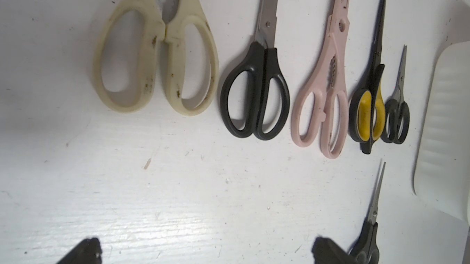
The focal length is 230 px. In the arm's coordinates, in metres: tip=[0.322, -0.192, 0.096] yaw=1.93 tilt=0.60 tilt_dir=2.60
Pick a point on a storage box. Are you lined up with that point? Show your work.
Storage box: at (462, 128)
Where the gripper would land if it went straight down: (153, 178)
Error right in the image ≈ 0.371 m
Error up in the image ≈ 0.015 m
Image right, in the arm's axes = (cos(yaw), sin(yaw)) = (cos(1.93), sin(1.93)) = (-0.352, 0.936)
Image up, in the arm's axes = (-sin(yaw), cos(yaw)) = (-0.936, -0.352)
Move = error right × image right + error up × image up = 0.371 × (-0.352, 0.936) + 0.015 × (-0.936, -0.352) = (-0.145, 0.342) m
Goal = tip + move = (0.322, -0.192) + (-0.145, 0.342) = (0.177, 0.150) m
Length of the move = √((-0.145)² + 0.342²) = 0.371 m
Lined up (within 0.02 m)? 0.371 ≥ 0.02, so no
